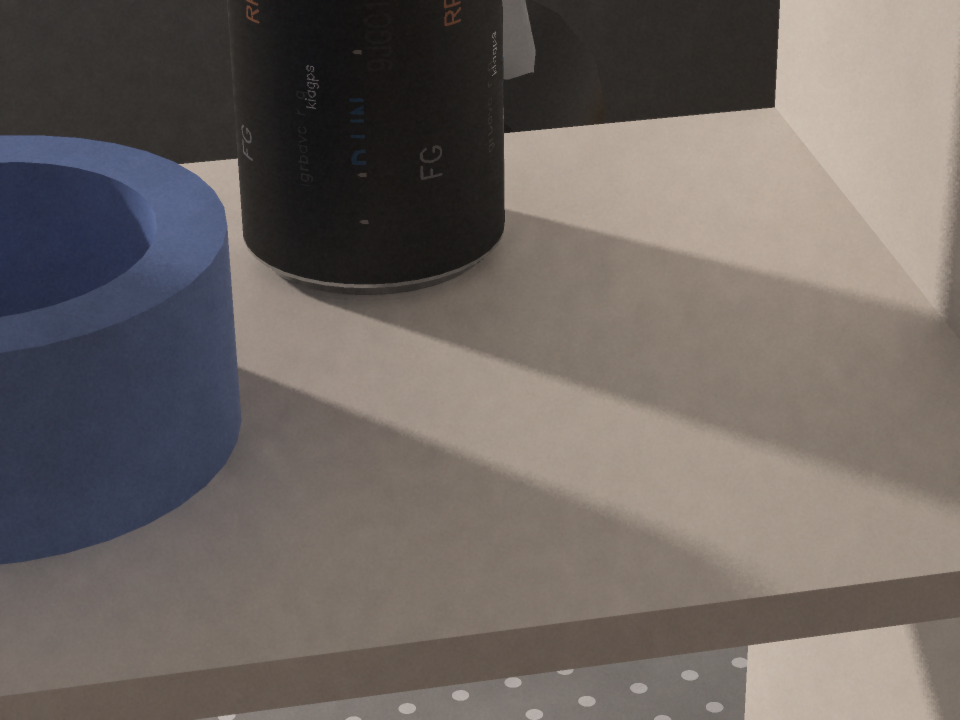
Let me know the depth of the point at column 630, row 505.
Answer: Approx. 0.498 m
Let me know the depth of the point at column 286, row 407.
Answer: Approx. 0.536 m
Let me know the depth of the point at column 603, row 284.
Answer: Approx. 0.586 m
Let me know the depth of the point at column 537, row 100.
Answer: Approx. 0.922 m
Let me know the depth of the point at column 463, row 352.
Answer: Approx. 0.557 m
